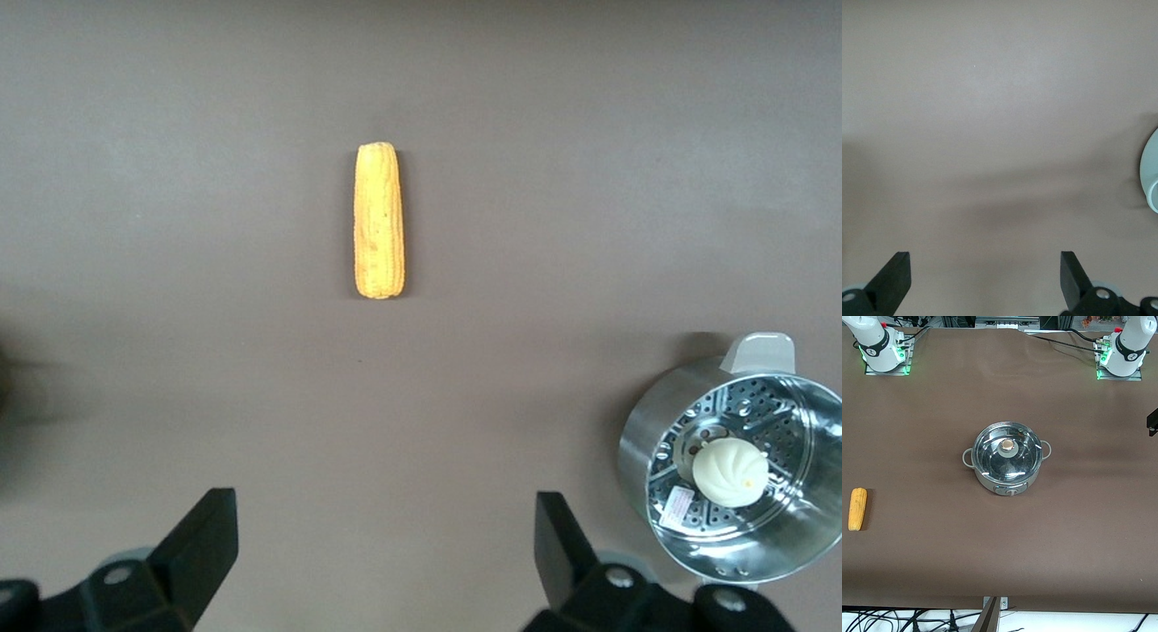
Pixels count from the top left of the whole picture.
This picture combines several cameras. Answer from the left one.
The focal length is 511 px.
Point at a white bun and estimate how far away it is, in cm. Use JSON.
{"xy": [727, 470], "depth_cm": 53.9}
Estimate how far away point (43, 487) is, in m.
0.591
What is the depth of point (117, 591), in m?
0.100
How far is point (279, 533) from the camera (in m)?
0.606
